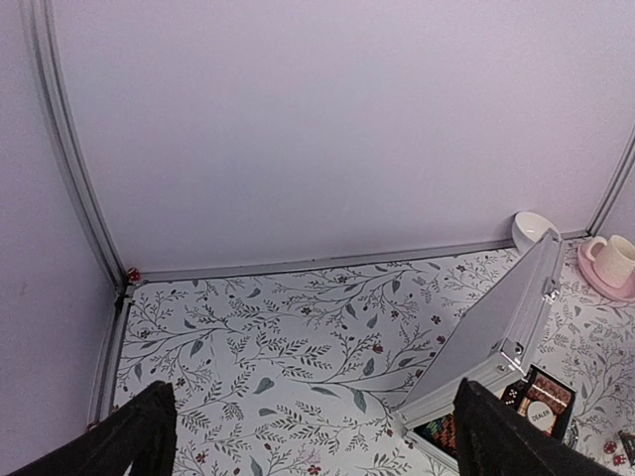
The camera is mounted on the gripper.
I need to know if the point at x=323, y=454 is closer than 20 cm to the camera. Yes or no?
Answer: no
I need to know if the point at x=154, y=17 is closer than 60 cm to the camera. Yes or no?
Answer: yes
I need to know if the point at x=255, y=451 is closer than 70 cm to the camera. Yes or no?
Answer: yes
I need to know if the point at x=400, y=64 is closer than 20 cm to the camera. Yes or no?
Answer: no
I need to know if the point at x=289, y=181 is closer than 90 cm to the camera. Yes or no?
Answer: yes
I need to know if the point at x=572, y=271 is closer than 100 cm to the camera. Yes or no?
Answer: yes
